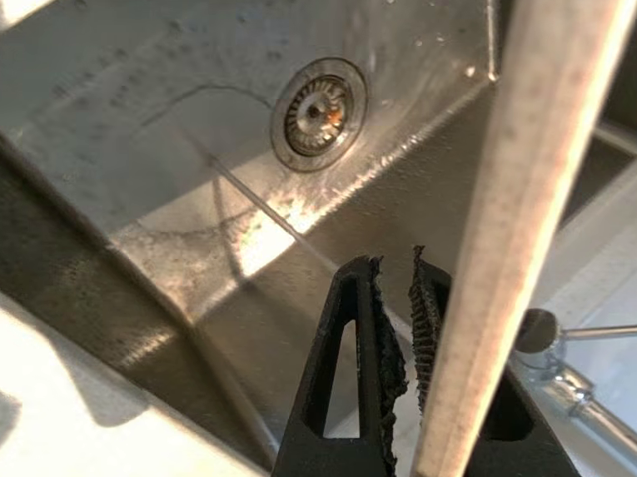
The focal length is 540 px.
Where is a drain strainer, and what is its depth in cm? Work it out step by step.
Location: (318, 116)
Edges: (289, 166), (349, 62)
Apparent span = √((349 - 289)² + (166 - 62)²) = 120 px
Actual span ≈ 11.5 cm
Distance from the camera = focal length · actual span / apparent span = 540 · 11.5 / 120 = 51.8 cm
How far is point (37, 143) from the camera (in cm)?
37.7
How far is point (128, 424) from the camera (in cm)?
27.9
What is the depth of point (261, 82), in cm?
46.4
